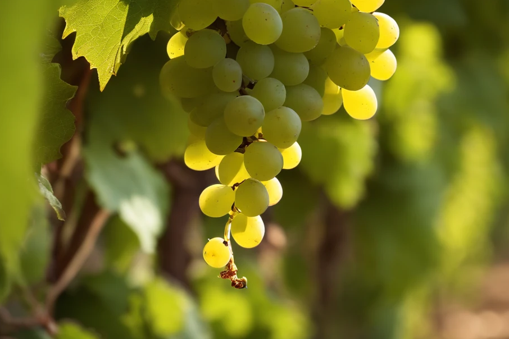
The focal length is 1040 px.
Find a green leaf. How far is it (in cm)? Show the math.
Pixel: (54, 114)
Opposite edges: (49, 161), (54, 55)
Span in the image = sqrt((54 - 49)^2 + (161 - 55)^2) = 106 px
True span: about 4.8 cm
Distance from the camera = focal length * true span / span in the image = 1040 * 4.8 / 106 = 47.1 cm
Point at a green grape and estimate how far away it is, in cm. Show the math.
Pixel: (185, 79)
Opposite edges: (160, 72), (214, 86)
Span in the image = sqrt((214 - 160)^2 + (86 - 72)^2) = 56 px
True span: about 2.6 cm
Distance from the camera = focal length * true span / span in the image = 1040 * 2.6 / 56 = 48.3 cm
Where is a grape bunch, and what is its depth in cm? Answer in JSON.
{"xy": [269, 79], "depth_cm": 47.4}
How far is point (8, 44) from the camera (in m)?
0.338
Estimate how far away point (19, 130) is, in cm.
33.5
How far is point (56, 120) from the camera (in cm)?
47.4
